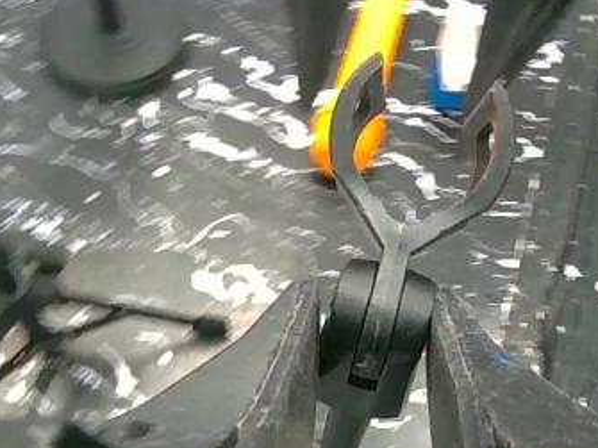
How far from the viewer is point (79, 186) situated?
49.2cm

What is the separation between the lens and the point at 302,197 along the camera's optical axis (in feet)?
1.638

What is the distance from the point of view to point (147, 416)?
0.081 metres

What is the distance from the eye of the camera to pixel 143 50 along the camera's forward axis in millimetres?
537

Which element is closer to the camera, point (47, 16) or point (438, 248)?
point (438, 248)

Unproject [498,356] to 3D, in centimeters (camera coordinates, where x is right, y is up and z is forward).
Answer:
(2.9, -1.9, 9.9)

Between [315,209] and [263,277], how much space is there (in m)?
0.064

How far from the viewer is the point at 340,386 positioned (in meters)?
0.140

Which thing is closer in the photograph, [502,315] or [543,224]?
[502,315]

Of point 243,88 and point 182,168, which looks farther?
point 243,88

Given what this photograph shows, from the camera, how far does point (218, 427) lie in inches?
2.99

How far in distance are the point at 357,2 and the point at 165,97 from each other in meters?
0.194

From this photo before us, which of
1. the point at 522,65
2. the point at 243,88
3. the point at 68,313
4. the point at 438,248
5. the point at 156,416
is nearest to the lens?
the point at 156,416

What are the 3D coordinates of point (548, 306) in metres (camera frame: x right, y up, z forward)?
(0.175, -0.058, 0.474)

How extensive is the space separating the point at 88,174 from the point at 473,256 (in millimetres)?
273

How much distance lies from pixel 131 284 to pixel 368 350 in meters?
0.346

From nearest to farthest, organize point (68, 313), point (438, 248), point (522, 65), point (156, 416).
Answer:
point (156, 416)
point (522, 65)
point (68, 313)
point (438, 248)

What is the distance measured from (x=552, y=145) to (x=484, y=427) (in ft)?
1.680

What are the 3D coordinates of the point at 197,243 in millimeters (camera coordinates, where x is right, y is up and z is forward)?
(-66, -13, 475)

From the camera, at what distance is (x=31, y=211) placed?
1.573ft

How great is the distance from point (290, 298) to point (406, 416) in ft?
1.031

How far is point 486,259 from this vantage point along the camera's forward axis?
1.585 feet

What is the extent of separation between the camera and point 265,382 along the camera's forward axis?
92mm
